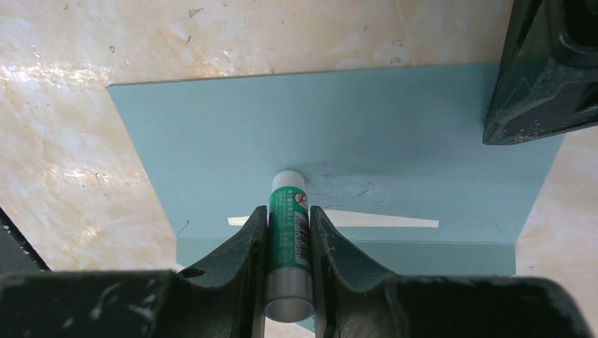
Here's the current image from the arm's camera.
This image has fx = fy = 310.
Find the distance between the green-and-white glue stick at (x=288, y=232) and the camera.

approximately 12.6 centimeters

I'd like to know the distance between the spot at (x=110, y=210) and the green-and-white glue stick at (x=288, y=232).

approximately 15.3 centimeters

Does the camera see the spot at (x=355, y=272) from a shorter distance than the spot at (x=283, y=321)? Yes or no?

yes

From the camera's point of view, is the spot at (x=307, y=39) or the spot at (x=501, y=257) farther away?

the spot at (x=501, y=257)

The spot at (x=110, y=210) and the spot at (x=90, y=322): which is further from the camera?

the spot at (x=110, y=210)

